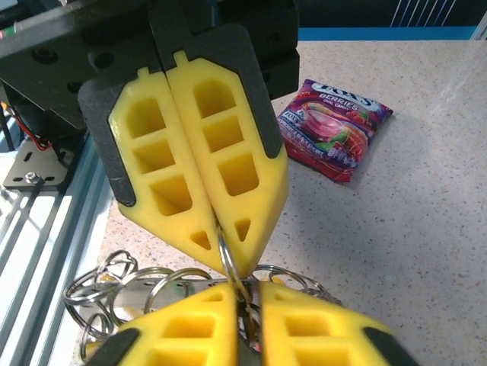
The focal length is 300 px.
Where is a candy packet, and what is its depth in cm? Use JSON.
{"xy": [329, 125], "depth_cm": 37.2}
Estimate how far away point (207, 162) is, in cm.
8.4
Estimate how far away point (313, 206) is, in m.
0.331
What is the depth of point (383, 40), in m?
0.595
